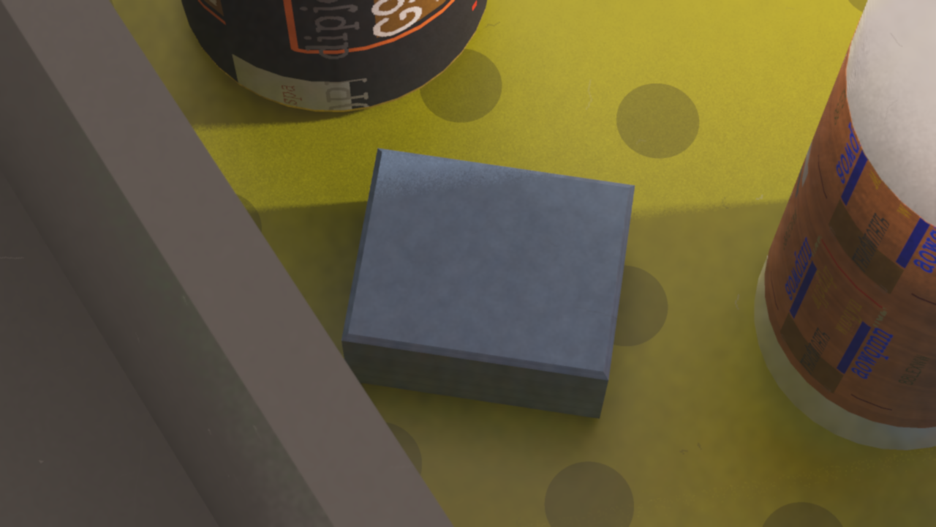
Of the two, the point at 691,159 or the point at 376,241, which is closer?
the point at 376,241

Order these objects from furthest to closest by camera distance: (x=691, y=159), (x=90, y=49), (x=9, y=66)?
(x=691, y=159) > (x=9, y=66) > (x=90, y=49)

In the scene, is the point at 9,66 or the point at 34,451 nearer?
the point at 9,66

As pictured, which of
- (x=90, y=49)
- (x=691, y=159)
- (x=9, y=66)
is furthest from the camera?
(x=691, y=159)

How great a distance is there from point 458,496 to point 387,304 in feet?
0.138

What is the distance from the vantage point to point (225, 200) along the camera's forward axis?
6.87 inches

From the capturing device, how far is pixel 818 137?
1.098ft

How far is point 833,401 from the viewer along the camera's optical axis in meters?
0.382

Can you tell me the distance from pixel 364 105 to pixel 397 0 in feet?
0.132

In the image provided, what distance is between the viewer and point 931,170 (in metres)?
0.290

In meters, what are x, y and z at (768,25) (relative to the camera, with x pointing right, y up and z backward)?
(0.064, 0.051, -0.429)

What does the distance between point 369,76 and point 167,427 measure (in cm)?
8.9

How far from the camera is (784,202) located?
414 millimetres

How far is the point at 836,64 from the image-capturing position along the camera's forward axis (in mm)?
426

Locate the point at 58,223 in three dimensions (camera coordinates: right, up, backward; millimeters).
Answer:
(-63, 6, -310)

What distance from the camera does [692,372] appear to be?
0.401 meters

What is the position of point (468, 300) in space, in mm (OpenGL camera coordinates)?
(0, -7, -378)

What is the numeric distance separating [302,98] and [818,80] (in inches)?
4.27

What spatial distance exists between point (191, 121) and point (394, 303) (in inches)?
2.81

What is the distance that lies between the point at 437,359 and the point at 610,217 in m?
0.043

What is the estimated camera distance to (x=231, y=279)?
0.172m

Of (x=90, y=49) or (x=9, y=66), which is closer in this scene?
(x=90, y=49)

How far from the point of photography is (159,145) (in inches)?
6.94
